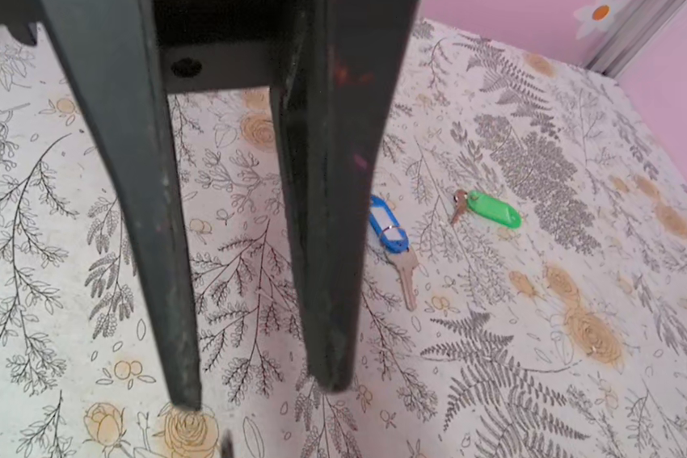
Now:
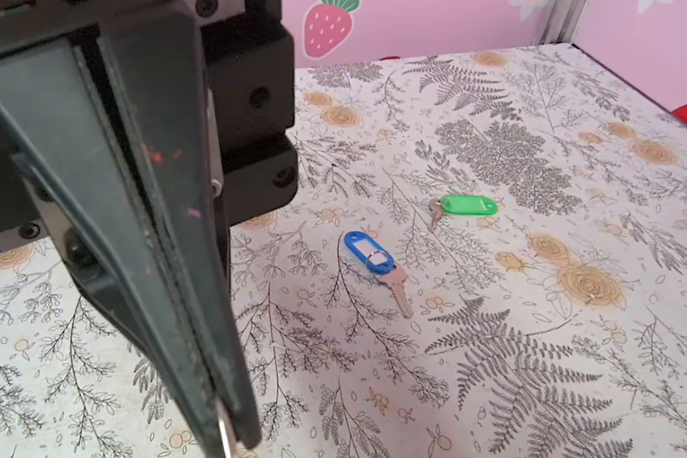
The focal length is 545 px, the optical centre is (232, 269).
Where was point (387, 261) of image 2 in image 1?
[401, 240]
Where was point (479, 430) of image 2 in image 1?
out of view
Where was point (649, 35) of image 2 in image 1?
out of view
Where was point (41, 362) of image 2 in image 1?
out of view
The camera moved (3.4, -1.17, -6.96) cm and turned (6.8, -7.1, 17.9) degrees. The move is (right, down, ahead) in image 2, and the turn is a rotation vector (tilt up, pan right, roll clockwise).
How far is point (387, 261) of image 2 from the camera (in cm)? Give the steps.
Same point in image 1: (401, 240)
Lens distortion: small
Without the rotation = (401, 240) rotated by (-6.8, 7.1, -17.9) degrees = (468, 240)
Disparity in x = 468 - 387 = 81 px
Pixels from centre = 468 - 232 = 236 px
Depth = (focal length * move right - pixels from centre * move ahead) / disparity = (545 * 3.4 - 236 * (-6.96)) / 81 = (1853 - (-1642.56)) / 81 = 3495.56 / 81 = 43.2 cm
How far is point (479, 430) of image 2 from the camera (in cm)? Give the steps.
Same point in image 1: out of view, so can't triangulate
Depth: about 32.9 cm
